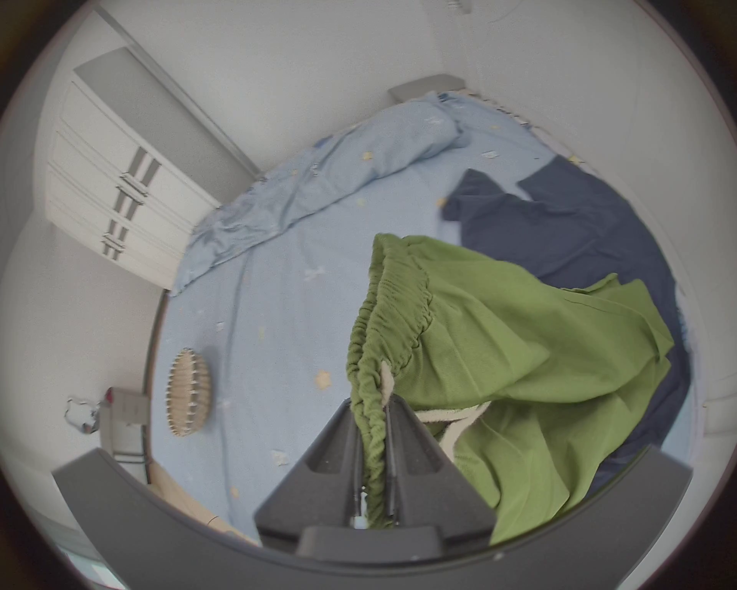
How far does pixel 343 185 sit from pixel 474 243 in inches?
15.62

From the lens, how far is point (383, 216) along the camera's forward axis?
44.9 cm

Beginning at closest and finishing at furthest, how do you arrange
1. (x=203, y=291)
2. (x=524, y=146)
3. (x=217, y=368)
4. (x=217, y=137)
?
(x=524, y=146) < (x=217, y=368) < (x=203, y=291) < (x=217, y=137)

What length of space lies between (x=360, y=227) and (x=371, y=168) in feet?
0.613

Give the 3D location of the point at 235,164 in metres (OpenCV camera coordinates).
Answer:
(-0.990, -0.980, 1.156)

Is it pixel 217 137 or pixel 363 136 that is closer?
pixel 363 136

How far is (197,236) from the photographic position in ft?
2.893

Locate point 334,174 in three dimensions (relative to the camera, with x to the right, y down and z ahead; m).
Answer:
(-0.097, -0.358, 0.528)

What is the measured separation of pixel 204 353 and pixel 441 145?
0.963 meters

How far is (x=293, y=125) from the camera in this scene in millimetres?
1068

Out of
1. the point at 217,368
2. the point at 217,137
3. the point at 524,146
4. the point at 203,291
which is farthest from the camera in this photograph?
the point at 217,137

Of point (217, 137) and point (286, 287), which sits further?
point (217, 137)

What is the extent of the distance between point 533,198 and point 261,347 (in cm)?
70.0

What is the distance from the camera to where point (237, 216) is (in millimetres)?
700

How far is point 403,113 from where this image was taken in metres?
0.494

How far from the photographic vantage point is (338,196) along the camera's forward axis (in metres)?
0.537

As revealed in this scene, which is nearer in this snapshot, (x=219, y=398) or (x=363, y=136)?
(x=219, y=398)

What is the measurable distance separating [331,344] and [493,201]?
1.351 ft

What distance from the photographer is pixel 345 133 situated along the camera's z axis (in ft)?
1.931

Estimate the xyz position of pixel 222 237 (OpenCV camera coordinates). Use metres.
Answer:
(-0.608, -0.244, 0.699)

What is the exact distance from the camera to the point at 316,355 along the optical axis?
1.234ft

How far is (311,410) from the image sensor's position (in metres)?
0.336

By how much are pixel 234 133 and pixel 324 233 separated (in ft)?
4.573
